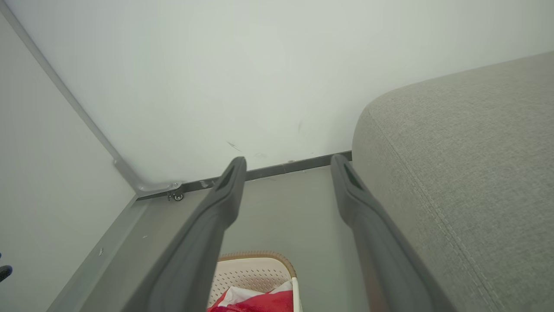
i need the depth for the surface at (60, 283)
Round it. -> 0.60 meters
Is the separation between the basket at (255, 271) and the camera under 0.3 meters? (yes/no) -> no
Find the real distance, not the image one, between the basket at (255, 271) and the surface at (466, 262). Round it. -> 0.39 meters
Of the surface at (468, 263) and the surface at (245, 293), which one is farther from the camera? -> the surface at (245, 293)
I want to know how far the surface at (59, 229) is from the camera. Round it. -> 0.63 meters
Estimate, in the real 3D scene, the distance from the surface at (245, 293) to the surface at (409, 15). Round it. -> 0.77 meters
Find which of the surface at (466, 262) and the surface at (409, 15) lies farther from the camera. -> the surface at (409, 15)
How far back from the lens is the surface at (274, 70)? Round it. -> 0.66 meters
